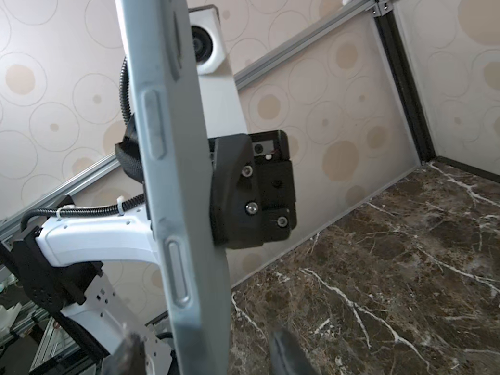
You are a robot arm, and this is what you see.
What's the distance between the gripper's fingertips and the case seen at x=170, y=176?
4.9 cm.
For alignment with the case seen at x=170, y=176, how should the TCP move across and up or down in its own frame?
1.1 cm left; 4.4 cm up.
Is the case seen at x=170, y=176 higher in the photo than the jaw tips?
Yes.
